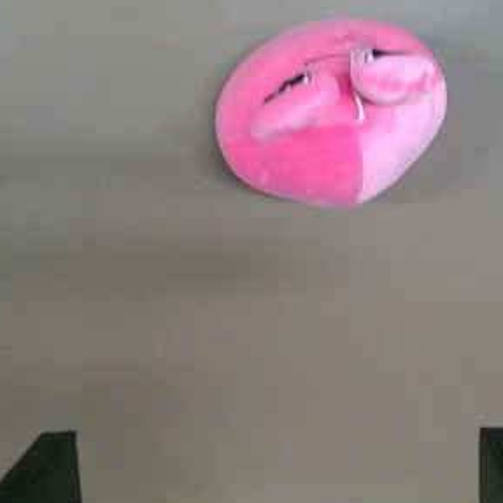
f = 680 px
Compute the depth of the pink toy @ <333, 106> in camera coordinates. The depth is 46.3 centimetres.
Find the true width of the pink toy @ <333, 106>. Just about 17.5 centimetres.
